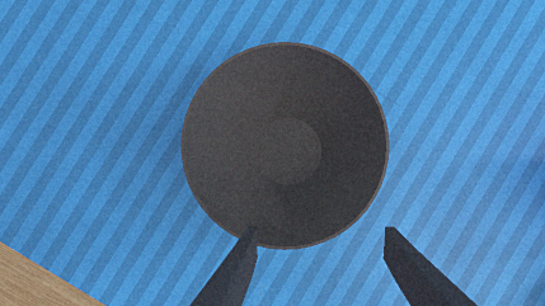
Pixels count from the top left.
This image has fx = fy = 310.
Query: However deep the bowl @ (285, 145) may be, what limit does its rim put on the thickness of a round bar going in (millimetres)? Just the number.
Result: 115
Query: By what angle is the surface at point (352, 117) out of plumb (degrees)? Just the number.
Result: 30
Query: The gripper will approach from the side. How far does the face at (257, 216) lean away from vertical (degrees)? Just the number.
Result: 30
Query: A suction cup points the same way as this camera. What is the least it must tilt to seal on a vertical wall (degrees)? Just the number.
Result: 85
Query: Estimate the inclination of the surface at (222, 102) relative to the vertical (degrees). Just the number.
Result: 28
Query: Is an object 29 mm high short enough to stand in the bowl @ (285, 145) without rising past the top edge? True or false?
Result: true
